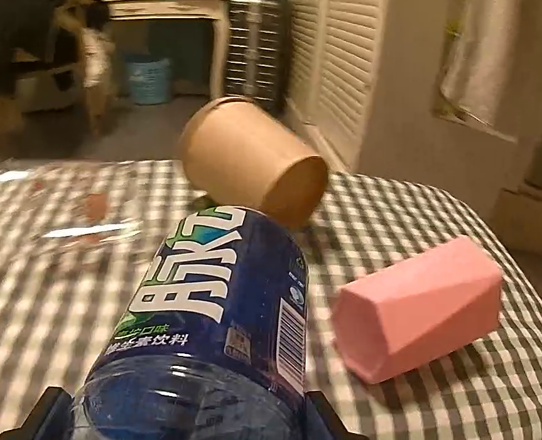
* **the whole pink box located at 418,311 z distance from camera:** 17.9 centimeters
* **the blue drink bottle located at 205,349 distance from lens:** 9.1 centimeters
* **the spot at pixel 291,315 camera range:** 12.4 centimeters
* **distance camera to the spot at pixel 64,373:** 16.5 centimeters
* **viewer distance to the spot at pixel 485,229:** 37.3 centimeters
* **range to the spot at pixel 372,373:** 18.0 centimeters
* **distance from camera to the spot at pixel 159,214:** 29.9 centimeters
